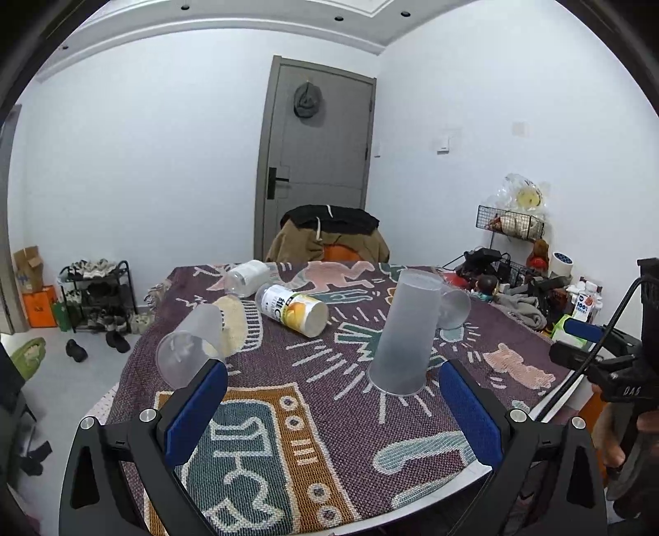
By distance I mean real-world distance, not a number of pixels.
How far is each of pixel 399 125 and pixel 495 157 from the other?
0.864 metres

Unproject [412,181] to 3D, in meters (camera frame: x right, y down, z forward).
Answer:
(0.515, -0.667, 1.463)

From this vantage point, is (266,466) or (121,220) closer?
(266,466)

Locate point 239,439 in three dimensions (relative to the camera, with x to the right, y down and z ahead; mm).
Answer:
(-94, 156, 213)

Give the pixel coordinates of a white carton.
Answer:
[585, 307]

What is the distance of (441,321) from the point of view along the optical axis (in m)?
0.474

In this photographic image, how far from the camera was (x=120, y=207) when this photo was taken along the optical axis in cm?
129.8

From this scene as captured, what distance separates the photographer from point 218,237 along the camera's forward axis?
1.709m

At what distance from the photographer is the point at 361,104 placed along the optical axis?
1691 mm

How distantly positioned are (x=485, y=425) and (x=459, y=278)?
851mm

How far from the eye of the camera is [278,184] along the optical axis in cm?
172.9

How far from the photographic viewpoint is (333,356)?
0.375 metres

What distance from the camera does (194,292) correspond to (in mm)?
518

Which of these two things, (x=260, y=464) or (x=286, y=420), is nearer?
(x=260, y=464)

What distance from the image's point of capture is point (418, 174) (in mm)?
1398

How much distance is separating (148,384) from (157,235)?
5.610 feet

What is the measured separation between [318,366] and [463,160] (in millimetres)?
1256

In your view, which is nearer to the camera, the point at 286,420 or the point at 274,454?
the point at 274,454
